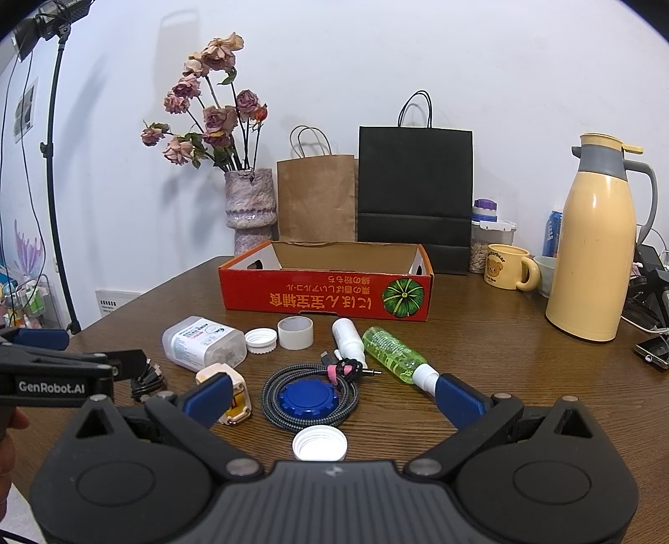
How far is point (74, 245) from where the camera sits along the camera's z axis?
3.483 ft

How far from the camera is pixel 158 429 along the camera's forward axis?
72 mm

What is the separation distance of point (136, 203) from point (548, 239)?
4.335 ft

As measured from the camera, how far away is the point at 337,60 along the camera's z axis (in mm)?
635

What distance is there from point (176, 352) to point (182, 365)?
0.061 feet

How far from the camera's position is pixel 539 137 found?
1.960 feet

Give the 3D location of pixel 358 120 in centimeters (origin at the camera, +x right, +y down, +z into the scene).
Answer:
(5.7, -46.3, 69.3)

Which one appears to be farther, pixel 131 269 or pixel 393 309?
pixel 131 269

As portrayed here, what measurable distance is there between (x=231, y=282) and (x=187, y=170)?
0.609 metres

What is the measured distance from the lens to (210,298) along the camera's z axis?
21.66 inches

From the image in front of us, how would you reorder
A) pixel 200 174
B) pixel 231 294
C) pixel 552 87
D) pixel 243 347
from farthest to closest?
1. pixel 200 174
2. pixel 552 87
3. pixel 231 294
4. pixel 243 347

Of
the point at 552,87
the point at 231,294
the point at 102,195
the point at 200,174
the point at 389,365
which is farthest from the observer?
the point at 102,195

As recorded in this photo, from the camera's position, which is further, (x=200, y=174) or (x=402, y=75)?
(x=200, y=174)

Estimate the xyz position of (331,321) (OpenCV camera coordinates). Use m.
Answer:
(-0.007, 0.028, 0.452)

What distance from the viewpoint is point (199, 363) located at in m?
0.306

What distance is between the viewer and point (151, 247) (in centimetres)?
96.8

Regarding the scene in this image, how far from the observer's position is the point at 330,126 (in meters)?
0.715

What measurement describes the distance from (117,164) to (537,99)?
1389 millimetres

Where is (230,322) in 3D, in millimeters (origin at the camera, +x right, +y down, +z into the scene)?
(-161, 30, 457)

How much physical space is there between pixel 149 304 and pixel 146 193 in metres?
0.605

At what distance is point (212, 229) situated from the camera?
0.892m

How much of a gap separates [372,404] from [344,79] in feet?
2.526

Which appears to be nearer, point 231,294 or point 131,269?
point 231,294
